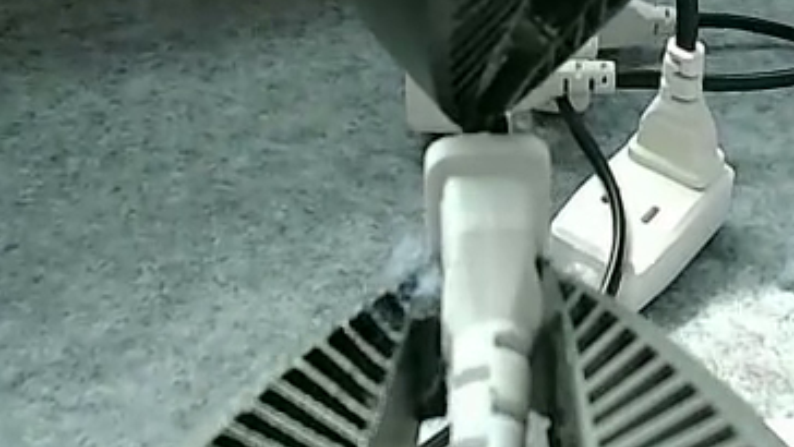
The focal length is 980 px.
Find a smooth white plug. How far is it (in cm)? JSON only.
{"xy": [487, 184], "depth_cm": 12.7}
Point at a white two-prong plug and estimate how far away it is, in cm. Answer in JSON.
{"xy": [672, 173], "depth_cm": 27.6}
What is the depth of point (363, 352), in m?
0.109
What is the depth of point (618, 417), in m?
0.098
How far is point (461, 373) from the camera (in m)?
0.113
